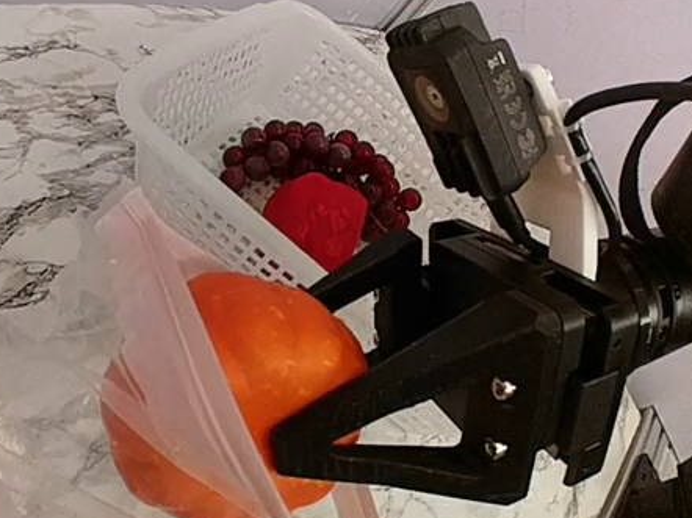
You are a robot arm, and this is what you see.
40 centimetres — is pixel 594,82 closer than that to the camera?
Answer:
no
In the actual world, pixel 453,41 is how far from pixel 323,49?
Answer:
Looks like 35 centimetres.
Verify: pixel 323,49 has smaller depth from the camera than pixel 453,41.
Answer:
no
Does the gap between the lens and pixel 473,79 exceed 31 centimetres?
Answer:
no
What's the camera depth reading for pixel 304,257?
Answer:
Somewhere near 27 centimetres.
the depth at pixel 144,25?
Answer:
About 46 centimetres from the camera.
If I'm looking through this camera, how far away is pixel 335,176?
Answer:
That's 43 centimetres.
